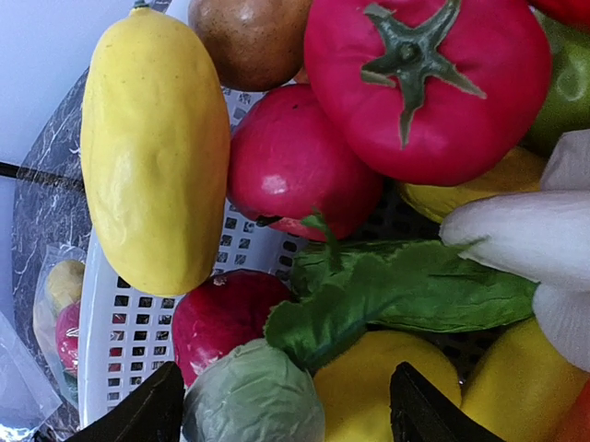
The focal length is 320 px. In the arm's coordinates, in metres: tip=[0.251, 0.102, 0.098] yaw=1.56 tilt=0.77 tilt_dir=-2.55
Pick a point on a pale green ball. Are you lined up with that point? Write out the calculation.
Pale green ball: pixel (253, 401)
Going straight down, the gripper lands at: (287, 381)
Gap right in the image ≈ 0.002 m
Gap up in the image ≈ 0.001 m
Image right, in the arm's axes = (cos(yaw), sin(yaw)) = (cos(1.56), sin(1.56)) = (0.011, 1.000)
Image up, in the arm's axes = (-sin(yaw), cos(yaw)) = (-1.000, 0.011)
Move = gap right × image right + gap up × image up = 0.002 × (0.011, 1.000) + 0.001 × (-1.000, 0.011) = (-0.001, 0.002) m
Goal = tip + move = (0.251, 0.102) + (-0.001, 0.002) = (0.250, 0.104) m
Distance to move = √((-0.001)² + 0.002²) = 0.002 m
Lined up (within 0.02 m)? 0.002 < 0.02, so yes
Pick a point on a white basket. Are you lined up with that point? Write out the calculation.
White basket: pixel (120, 341)
Going straight down, the gripper lands at: (287, 381)
Gap right in the image ≈ -0.107 m
Gap up in the image ≈ -0.003 m
Image right, in the arm's axes = (cos(yaw), sin(yaw)) = (cos(1.56), sin(1.56)) = (0.011, 1.000)
Image up, in the arm's axes = (-sin(yaw), cos(yaw)) = (-1.000, 0.011)
Move = gap right × image right + gap up × image up = -0.107 × (0.011, 1.000) + (-0.003) × (-1.000, 0.011) = (0.002, -0.107) m
Goal = tip + move = (0.251, 0.102) + (0.002, -0.107) = (0.253, -0.005) m
Distance to move = √(0.002² + (-0.107)²) = 0.107 m
Lined up (within 0.02 m)? 0.107 ≥ 0.02, so no
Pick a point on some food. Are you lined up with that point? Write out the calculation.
Food: pixel (429, 83)
Going straight down, the gripper lands at: (287, 381)
Gap right in the image ≈ 0.051 m
Gap up in the image ≈ 0.082 m
Image right, in the arm's axes = (cos(yaw), sin(yaw)) = (cos(1.56), sin(1.56)) = (0.011, 1.000)
Image up, in the arm's axes = (-sin(yaw), cos(yaw)) = (-1.000, 0.011)
Move = gap right × image right + gap up × image up = 0.051 × (0.011, 1.000) + 0.082 × (-1.000, 0.011) = (-0.081, 0.052) m
Goal = tip + move = (0.251, 0.102) + (-0.081, 0.052) = (0.170, 0.154) m
Distance to move = √((-0.081)² + 0.052²) = 0.096 m
Lined up (within 0.02 m)? 0.096 ≥ 0.02, so no
